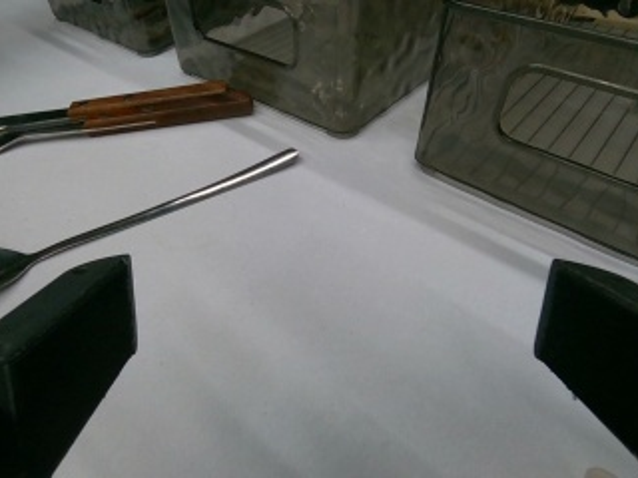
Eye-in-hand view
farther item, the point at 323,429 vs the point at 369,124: The point at 369,124
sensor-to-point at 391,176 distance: 22 cm
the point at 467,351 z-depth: 15 cm
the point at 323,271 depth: 18 cm
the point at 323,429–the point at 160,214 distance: 12 cm
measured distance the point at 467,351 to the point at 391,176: 10 cm
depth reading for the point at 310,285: 17 cm
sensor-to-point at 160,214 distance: 20 cm
